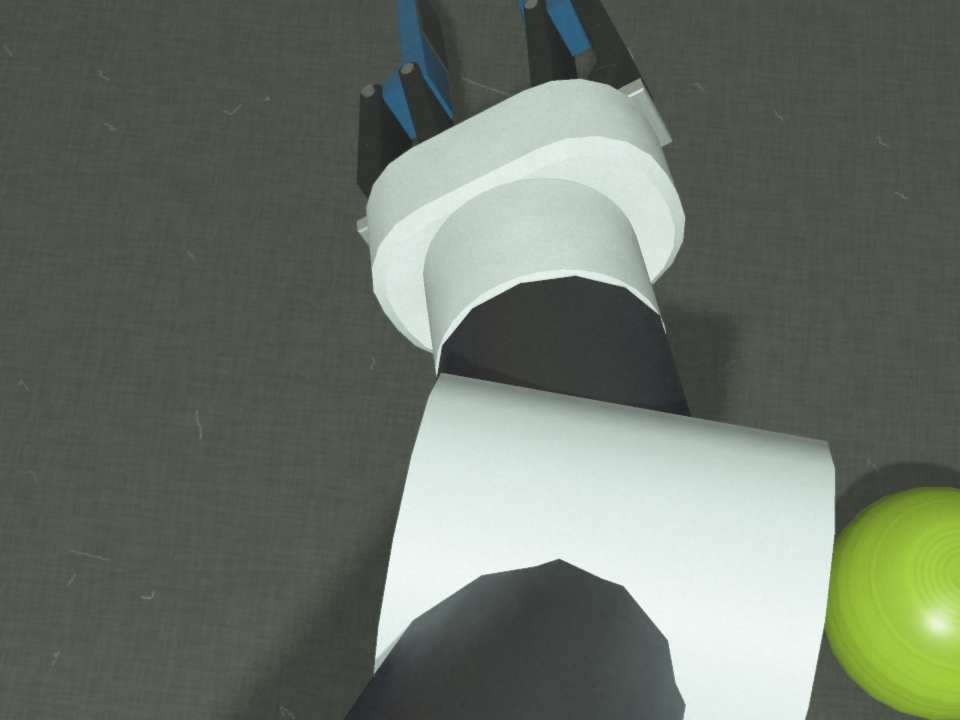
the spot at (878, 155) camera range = 642 millimetres.
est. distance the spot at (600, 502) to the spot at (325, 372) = 313 millimetres.
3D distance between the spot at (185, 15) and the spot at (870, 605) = 380 millimetres.
